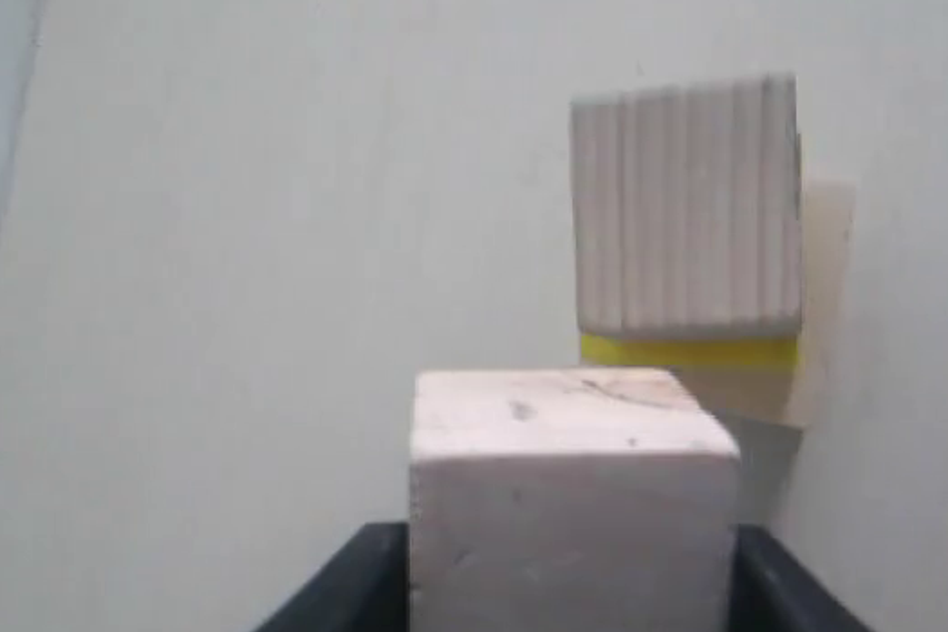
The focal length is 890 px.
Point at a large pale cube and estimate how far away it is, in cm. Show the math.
Pixel: (573, 493)
Edges: (410, 557), (730, 557)
Size in pixels = 730 - 410 = 320 px
Real size ≈ 3.9 cm
Depth = focal length * real size / size in pixels = 890 * 3.9 / 320 = 10.8 cm
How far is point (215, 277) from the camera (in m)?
0.432
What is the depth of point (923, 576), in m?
0.353
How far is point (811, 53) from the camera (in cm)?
37.1
